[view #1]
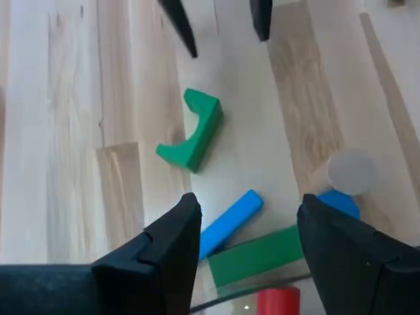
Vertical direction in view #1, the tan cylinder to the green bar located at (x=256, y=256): down.
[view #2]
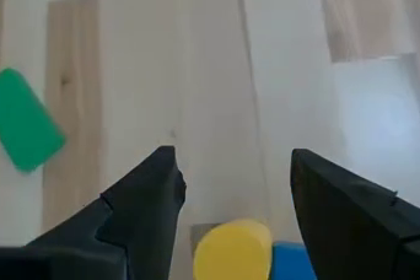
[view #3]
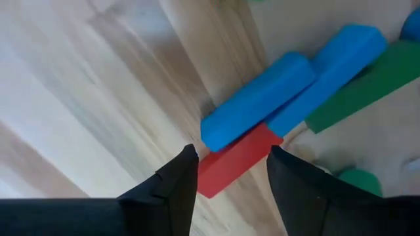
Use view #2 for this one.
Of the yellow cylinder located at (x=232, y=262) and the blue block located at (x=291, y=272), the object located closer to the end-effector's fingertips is the yellow cylinder.
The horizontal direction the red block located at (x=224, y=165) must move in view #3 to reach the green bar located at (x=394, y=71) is right.
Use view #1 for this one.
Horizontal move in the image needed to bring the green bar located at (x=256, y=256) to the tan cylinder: right.
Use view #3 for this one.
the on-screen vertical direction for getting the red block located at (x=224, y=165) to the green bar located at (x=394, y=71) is up
